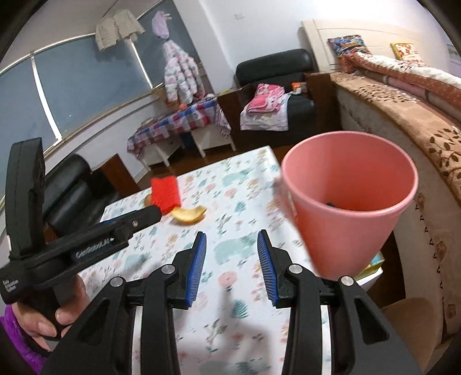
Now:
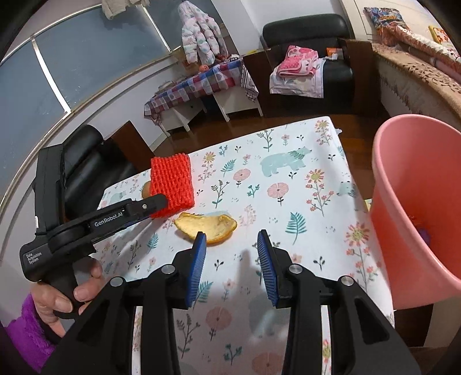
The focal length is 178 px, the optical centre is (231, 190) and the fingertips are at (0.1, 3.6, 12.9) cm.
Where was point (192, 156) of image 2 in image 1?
[179, 178]
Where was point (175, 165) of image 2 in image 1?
[168, 184]
